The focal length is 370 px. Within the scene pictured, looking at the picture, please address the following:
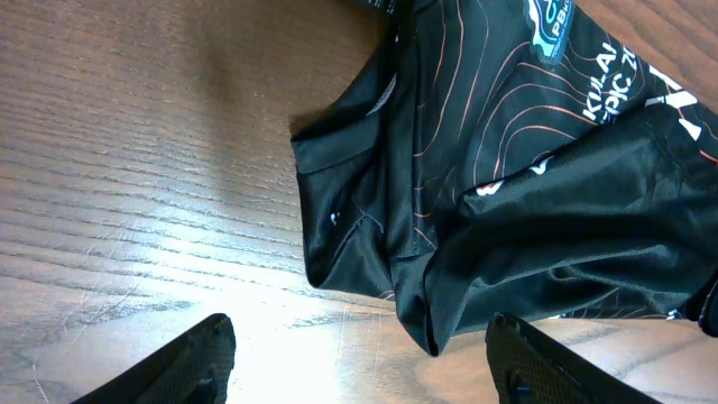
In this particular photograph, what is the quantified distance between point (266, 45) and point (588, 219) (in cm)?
21.2

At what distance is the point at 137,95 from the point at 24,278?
0.307ft

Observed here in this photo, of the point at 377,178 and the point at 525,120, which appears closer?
the point at 377,178

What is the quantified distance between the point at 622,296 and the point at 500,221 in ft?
0.379

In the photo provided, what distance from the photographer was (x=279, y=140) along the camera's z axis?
176 millimetres

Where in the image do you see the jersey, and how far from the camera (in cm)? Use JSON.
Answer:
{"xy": [505, 168], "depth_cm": 20.8}

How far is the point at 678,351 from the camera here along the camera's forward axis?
311mm

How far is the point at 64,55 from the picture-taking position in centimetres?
14.4

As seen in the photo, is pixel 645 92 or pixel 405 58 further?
pixel 645 92

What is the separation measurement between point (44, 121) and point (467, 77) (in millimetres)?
189

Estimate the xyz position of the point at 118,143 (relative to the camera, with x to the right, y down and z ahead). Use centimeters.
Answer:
(-10.5, -2.6, 15.6)

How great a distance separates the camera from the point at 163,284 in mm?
174

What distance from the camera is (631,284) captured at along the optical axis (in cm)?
22.5

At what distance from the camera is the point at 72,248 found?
0.159m

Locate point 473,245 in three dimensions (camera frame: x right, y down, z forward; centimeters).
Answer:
(6.2, 2.4, 20.4)

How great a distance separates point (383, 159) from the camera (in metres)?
0.179

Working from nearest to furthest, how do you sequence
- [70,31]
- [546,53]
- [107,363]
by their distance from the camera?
[70,31] < [107,363] < [546,53]

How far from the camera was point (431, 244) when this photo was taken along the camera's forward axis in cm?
19.6
